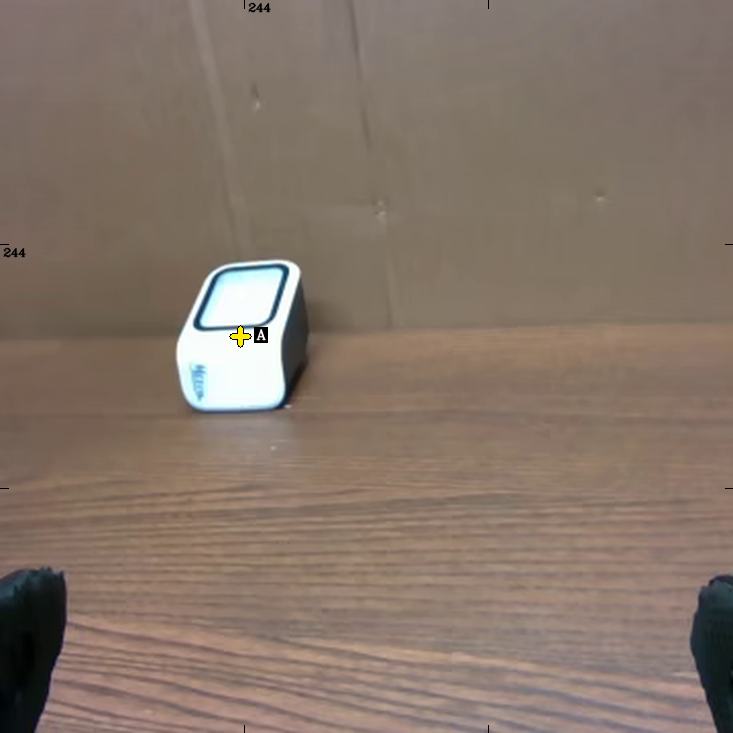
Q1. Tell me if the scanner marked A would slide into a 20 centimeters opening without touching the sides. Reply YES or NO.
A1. YES

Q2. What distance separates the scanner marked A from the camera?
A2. 52.2 centimeters

